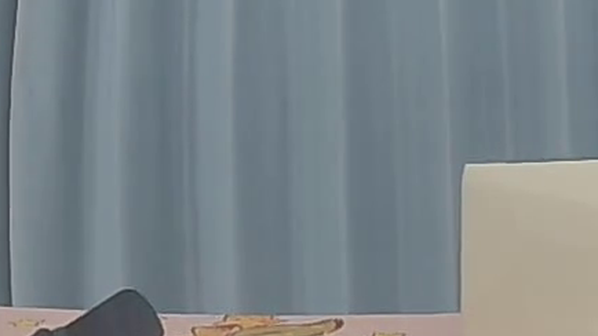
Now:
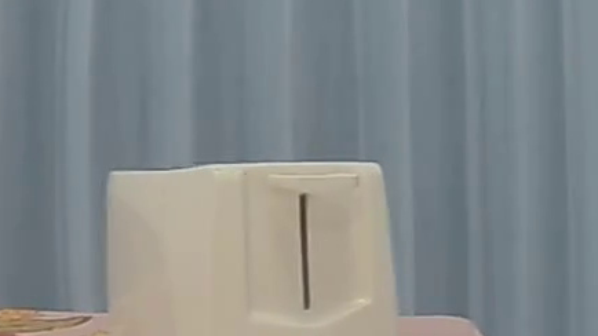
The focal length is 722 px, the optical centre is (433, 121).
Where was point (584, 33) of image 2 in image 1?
out of view
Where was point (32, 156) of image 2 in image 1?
[164, 156]
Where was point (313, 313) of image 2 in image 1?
out of view
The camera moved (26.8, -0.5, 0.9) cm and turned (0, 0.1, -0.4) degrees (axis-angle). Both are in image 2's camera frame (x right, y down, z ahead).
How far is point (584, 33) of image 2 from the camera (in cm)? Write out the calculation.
Match in image 1: out of view, so can't triangulate
Estimated depth ≈ 125.9 cm
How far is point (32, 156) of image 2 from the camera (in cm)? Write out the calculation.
Match in image 1: (164, 156)
Lens distortion: too large to triangulate
Estimated depth ≈ 127.6 cm
